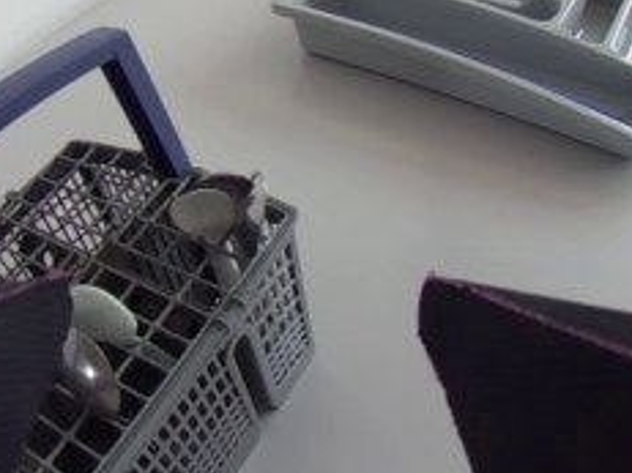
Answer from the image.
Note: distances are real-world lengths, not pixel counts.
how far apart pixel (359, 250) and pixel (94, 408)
239 millimetres.
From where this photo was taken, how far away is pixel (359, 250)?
410 millimetres.
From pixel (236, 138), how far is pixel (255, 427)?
259 millimetres.
